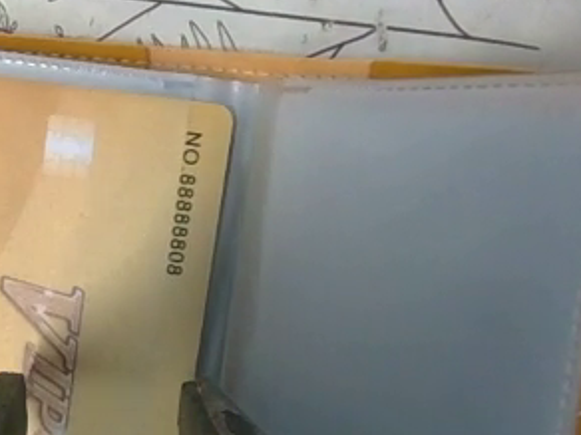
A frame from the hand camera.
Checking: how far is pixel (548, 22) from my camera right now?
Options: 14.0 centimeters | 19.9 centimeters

14.0 centimeters

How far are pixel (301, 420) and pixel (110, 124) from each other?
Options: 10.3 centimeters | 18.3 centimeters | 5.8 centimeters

5.8 centimeters

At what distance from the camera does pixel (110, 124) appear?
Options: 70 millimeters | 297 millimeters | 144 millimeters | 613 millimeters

144 millimeters

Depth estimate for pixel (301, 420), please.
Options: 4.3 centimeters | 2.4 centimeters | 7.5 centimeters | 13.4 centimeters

13.4 centimeters

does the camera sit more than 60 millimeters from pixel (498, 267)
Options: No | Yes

Yes

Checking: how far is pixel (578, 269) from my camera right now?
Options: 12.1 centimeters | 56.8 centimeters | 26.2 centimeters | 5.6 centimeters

12.1 centimeters

